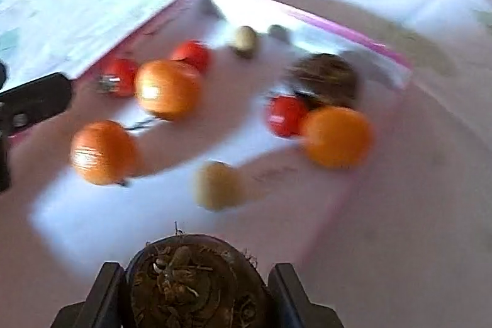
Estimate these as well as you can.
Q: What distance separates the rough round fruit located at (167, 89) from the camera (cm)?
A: approx. 22.8 cm
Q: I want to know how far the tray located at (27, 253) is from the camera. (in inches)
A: approx. 8.7 in
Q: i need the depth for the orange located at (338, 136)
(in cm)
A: approx. 19.6 cm
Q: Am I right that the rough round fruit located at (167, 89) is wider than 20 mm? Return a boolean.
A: true
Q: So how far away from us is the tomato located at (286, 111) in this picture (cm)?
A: approx. 21.8 cm
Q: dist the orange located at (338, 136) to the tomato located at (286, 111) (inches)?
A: approx. 1.4 in
